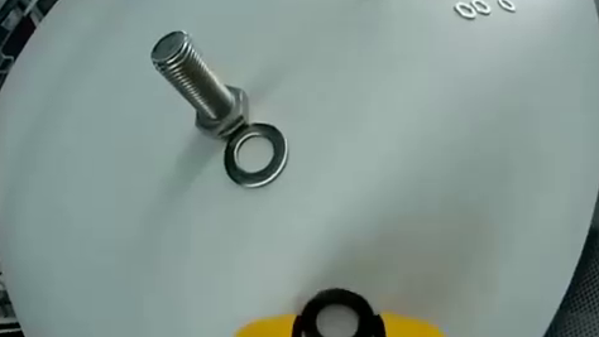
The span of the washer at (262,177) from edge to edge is 3.6 cm.
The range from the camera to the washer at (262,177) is 13.6 cm.
